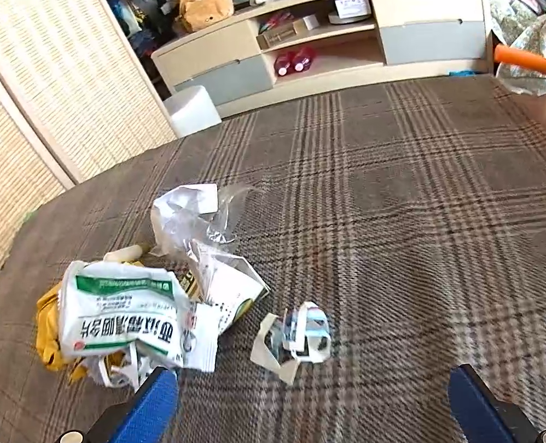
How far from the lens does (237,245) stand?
29.7 cm

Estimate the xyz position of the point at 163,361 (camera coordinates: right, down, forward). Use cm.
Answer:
(-6.9, 8.3, 18.5)

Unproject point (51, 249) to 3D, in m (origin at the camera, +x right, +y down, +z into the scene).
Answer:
(-0.376, 0.030, 0.480)

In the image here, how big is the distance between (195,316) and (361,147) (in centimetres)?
24.5

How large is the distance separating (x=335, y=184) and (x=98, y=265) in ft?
0.691

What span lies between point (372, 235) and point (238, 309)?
116 millimetres

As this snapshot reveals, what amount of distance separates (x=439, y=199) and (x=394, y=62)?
4.168ft

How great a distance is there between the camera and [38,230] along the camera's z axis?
22.92 inches

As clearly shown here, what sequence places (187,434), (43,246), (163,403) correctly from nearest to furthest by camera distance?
(163,403) → (187,434) → (43,246)

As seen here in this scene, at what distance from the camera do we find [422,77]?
1.281 meters

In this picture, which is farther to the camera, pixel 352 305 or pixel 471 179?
pixel 471 179

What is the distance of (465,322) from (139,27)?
210.1 cm

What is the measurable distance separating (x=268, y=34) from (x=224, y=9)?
0.233 meters

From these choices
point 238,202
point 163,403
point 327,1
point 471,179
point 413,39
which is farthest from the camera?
point 327,1

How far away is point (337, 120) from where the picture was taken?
0.395m

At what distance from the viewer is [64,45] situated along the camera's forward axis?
742 mm

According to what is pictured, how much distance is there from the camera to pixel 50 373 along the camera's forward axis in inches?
10.96

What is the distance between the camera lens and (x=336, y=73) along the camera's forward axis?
4.477 ft

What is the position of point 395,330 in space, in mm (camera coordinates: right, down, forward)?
(75, 65, 188)

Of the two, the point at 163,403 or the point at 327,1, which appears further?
the point at 327,1

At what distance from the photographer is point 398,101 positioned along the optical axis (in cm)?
38.7

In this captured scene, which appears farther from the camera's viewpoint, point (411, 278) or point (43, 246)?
point (43, 246)

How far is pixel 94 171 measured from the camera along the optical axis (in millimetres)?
868
